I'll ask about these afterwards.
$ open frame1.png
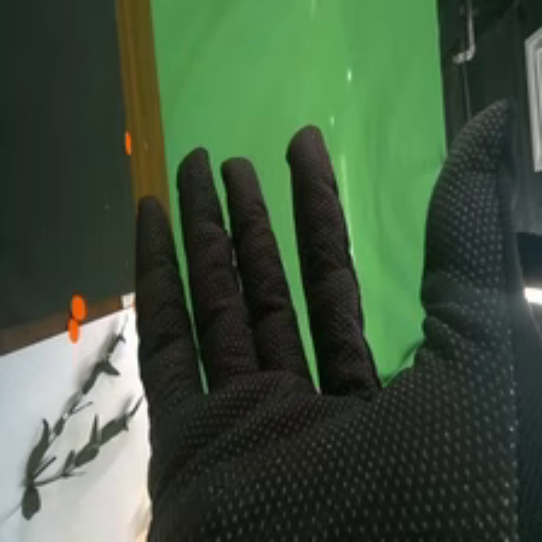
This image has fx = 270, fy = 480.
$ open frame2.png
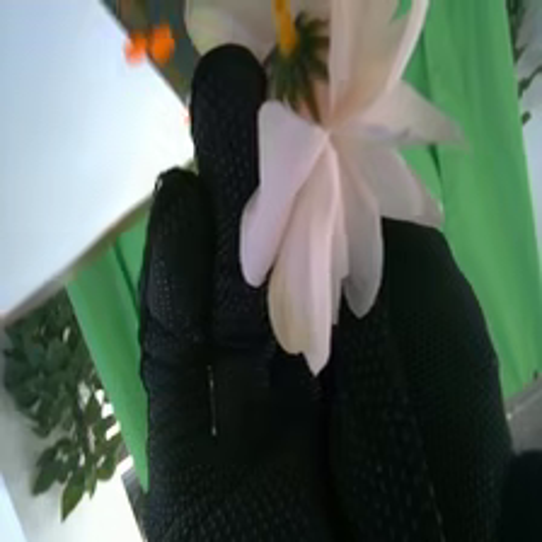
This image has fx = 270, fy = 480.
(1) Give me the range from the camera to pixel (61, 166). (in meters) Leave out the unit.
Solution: 0.180
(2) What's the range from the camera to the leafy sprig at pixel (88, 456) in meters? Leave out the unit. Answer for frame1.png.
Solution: 0.256
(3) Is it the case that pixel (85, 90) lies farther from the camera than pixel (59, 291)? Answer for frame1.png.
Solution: yes
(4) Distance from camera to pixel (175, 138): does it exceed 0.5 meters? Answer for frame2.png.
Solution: no
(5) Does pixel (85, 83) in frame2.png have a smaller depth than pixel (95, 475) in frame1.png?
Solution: yes
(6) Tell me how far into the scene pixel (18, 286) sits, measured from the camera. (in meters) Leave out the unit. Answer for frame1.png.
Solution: 0.205
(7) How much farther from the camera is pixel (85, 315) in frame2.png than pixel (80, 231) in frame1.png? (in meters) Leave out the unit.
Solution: 0.932
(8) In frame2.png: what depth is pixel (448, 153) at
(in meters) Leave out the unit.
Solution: 1.153
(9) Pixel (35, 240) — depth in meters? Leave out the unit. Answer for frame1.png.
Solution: 0.222
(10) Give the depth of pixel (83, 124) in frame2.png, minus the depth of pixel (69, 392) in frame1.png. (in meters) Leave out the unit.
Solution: -0.077
